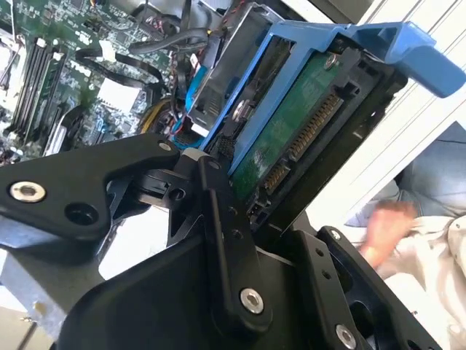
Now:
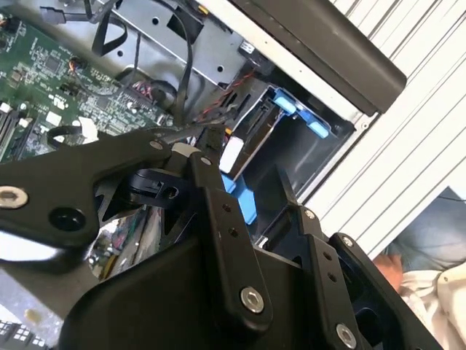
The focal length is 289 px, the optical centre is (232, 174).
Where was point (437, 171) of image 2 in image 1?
[443, 107]
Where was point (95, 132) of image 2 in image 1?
[113, 53]
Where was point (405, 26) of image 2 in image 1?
out of view
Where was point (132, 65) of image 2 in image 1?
[144, 2]
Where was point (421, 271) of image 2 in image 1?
[432, 217]
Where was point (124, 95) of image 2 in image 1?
[139, 29]
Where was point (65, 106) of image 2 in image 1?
[90, 41]
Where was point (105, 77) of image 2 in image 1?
[121, 13]
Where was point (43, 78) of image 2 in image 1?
[69, 15]
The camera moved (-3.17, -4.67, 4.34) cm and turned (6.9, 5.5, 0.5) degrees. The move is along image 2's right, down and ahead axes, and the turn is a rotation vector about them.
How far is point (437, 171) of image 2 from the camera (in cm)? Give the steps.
Match in image 1: (443, 107)
Lens distortion: small
With the camera's turn undone = (443, 107) rotated by (-6.9, -5.5, -0.5) degrees = (399, 144)
Shift in x = 399 - 437 = -38 px
Pixels from centre = 399 - 232 = 167 px
Depth = (focal length * move right - pixels from centre * move ahead) / shift = (289 * (-3.17) - 167 * 4.34) / (-38) = (-916.13 - 724.78) / (-38) = -1640.91 / (-38) = 43.2 cm
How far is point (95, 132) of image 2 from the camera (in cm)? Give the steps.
Match in image 1: (113, 53)
Lens distortion: small
With the camera's turn undone = (113, 53) rotated by (-6.9, -5.5, -0.5) degrees = (84, 89)
Shift in y = 89 - 132 = -43 px
Pixels from centre = 89 - 174 = -85 px
Depth = (focal length * move down - pixels from centre * move ahead) / shift = (289 * (-4.67) - (-85) * 4.34) / (-43) = (-1349.63 - (-368.9)) / (-43) = -980.73 / (-43) = 22.8 cm
